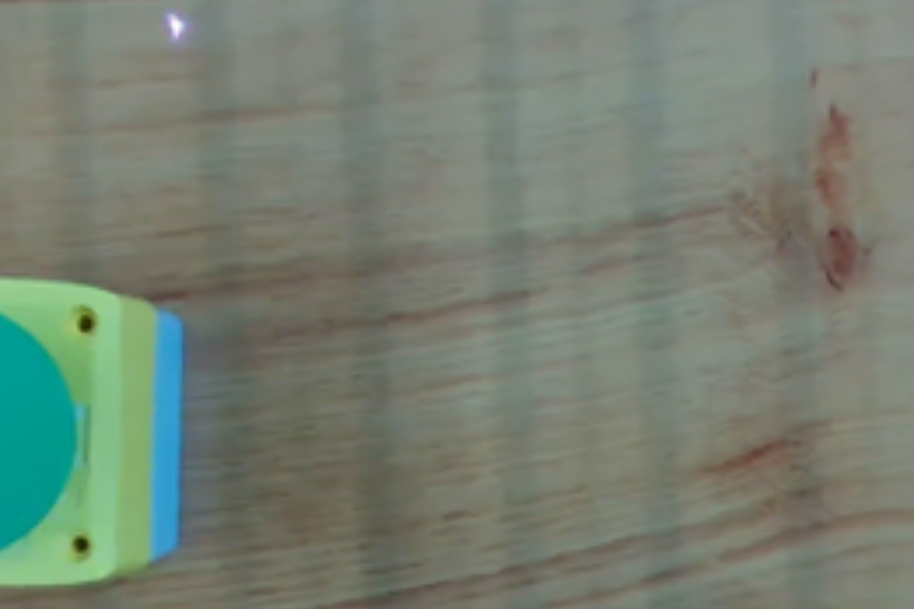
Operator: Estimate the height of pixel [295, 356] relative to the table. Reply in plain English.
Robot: It's 0.0 in up.
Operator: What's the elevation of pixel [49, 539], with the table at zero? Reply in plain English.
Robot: Its height is 2.7 in.
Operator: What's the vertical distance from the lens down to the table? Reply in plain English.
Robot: The camera is at 17.6 in.
